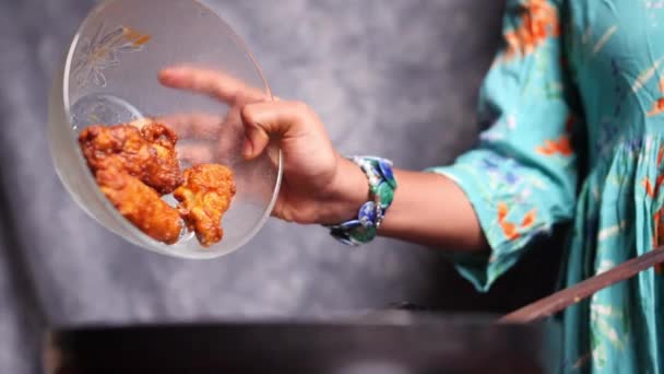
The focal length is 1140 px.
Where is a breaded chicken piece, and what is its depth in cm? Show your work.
Position in the image: (134, 153)
Opposite edges: (79, 136), (178, 166)
Size in the image = √((178 − 79)² + (166 − 136)²) = 103 px
True size ≈ 6.5 cm
Distance = focal length × true size / size in the image = 1140 × 6.5 / 103 = 71.9 cm
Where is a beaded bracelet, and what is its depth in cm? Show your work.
Position in the image: (370, 207)
Opposite edges: (352, 245), (386, 160)
Size in the image = √((386 − 352)² + (245 − 160)²) = 92 px
True size ≈ 6.8 cm
Distance = focal length × true size / size in the image = 1140 × 6.8 / 92 = 84.3 cm
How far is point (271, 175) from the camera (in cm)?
75.8
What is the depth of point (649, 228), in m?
0.775
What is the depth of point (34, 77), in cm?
110.8
